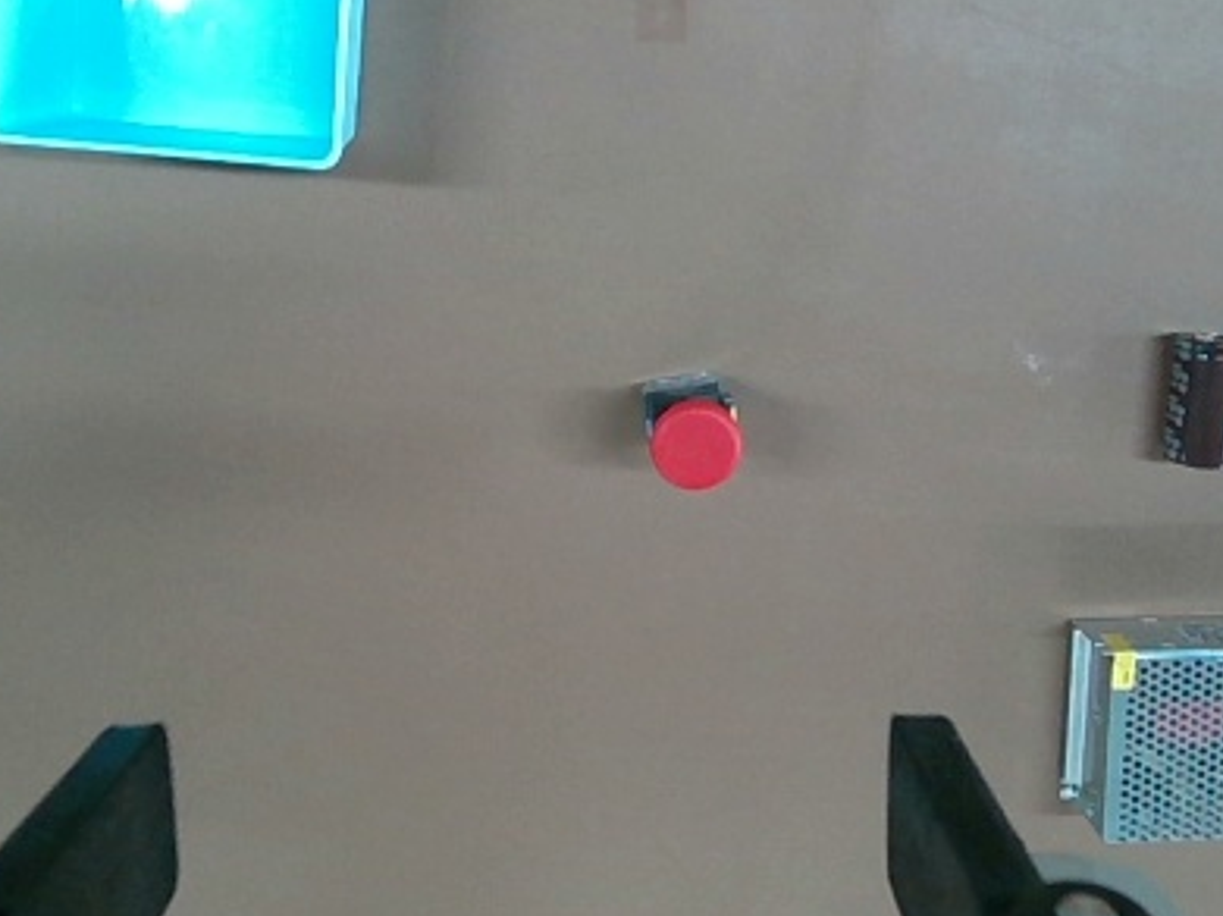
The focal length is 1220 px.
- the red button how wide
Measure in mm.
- 39 mm.
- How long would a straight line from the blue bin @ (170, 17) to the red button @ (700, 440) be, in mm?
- 305 mm.
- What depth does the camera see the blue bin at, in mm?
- 550 mm.
